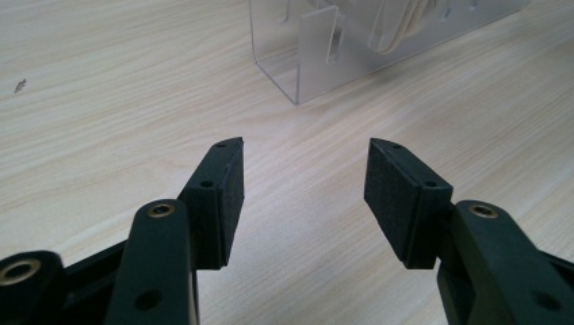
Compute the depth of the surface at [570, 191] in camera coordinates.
17.8 cm.

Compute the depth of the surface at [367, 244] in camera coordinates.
15.5 cm.

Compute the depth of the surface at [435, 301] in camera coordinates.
13.9 cm.

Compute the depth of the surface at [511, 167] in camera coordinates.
18.8 cm.

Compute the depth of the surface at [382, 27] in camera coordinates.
19.6 cm.

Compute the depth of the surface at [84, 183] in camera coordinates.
17.4 cm.

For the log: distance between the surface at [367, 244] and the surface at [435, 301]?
4.0 cm.

